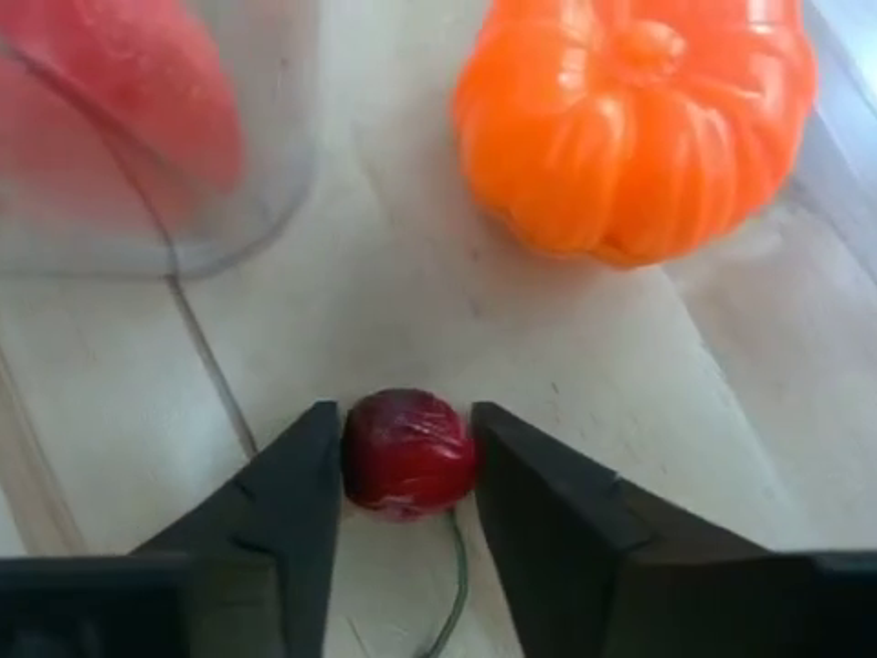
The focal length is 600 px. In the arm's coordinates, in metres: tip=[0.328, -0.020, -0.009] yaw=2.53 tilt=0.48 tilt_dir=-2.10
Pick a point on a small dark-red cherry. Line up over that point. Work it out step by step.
Small dark-red cherry: pixel (408, 454)
Going straight down, the gripper lands at: (423, 430)
Offset right in the picture ≈ -0.004 m
Offset up in the picture ≈ -0.004 m
Picture right, in the arm's axes = (cos(yaw), sin(yaw)) = (cos(2.53), sin(2.53)) = (-0.819, 0.574)
Picture up, in the arm's axes = (-sin(yaw), cos(yaw)) = (-0.574, -0.819)
Move = offset right × picture right + offset up × picture up = -0.004 × (-0.819, 0.574) + (-0.004) × (-0.574, -0.819) = (0.006, 0.001) m
New position = tip + move = (0.328, -0.020) + (0.006, 0.001) = (0.334, -0.019) m
Distance to move = √(0.006² + 0.001²) = 0.006 m
Lined up before the move (within 0.02 m)? 0.006 < 0.02, so yes
